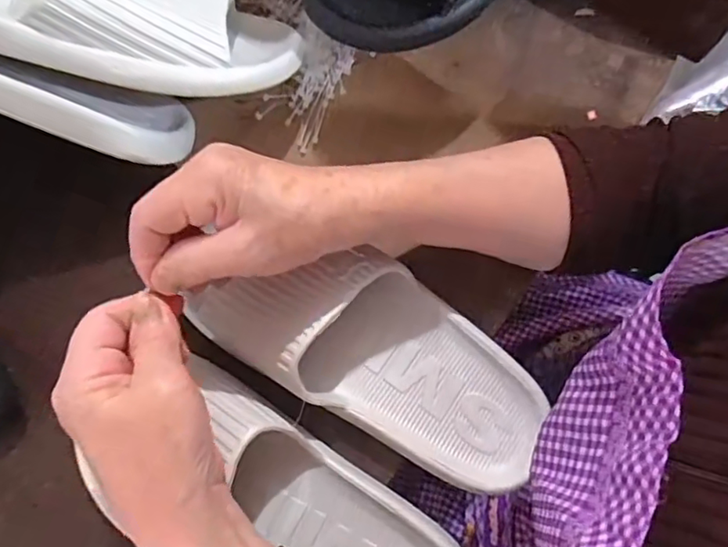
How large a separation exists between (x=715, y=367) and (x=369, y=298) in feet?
0.617

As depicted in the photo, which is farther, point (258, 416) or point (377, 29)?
point (377, 29)

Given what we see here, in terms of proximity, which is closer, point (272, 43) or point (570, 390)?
point (570, 390)

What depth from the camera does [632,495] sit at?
0.764 feet

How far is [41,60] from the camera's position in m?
0.329

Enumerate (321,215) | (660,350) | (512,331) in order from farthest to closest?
(512,331) > (321,215) > (660,350)

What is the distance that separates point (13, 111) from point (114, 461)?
223mm

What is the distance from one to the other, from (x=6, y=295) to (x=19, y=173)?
0.087m

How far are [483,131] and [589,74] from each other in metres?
0.090

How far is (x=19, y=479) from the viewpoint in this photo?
371mm

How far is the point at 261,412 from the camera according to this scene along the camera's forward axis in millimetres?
322

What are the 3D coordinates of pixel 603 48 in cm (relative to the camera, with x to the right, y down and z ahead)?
(17.8, -16.7, 42.8)

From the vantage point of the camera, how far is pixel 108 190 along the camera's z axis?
41.1 cm

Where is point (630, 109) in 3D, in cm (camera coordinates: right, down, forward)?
(19.1, -11.7, 41.0)

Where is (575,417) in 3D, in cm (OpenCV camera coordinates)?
(11.2, 7.6, 30.4)

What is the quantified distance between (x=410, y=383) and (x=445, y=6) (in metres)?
0.232

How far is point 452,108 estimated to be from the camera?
424 mm

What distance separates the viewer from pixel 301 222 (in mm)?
279

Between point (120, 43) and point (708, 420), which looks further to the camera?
point (120, 43)

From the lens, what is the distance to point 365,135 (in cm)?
42.4

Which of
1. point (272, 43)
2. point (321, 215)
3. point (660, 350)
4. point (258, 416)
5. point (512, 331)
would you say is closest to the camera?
point (660, 350)

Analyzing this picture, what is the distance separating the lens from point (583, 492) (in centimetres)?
27.2

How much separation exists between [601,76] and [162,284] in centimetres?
34.2
